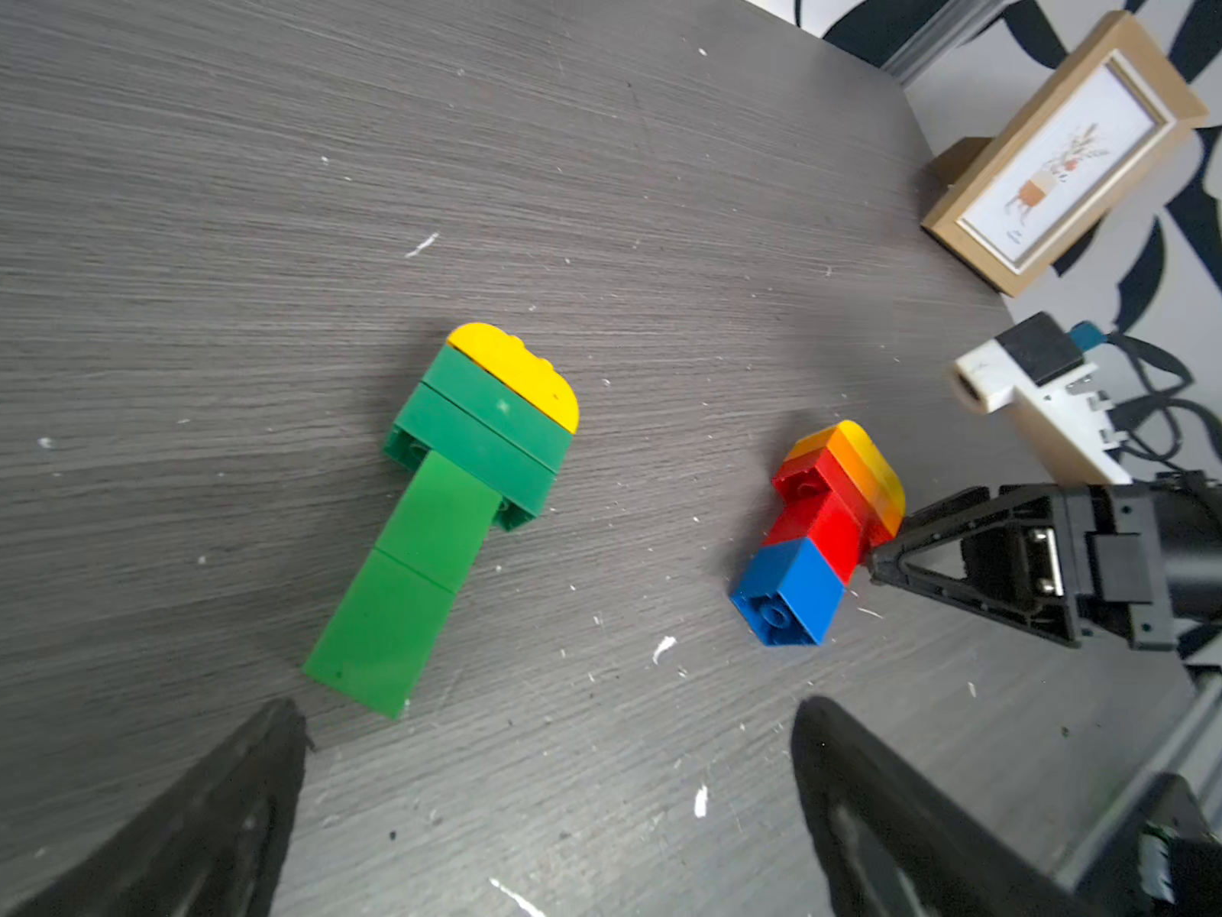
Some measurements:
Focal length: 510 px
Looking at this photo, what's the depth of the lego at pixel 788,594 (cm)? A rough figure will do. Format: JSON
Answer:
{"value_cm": 25}
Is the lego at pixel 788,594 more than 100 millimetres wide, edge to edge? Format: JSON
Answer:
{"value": false}
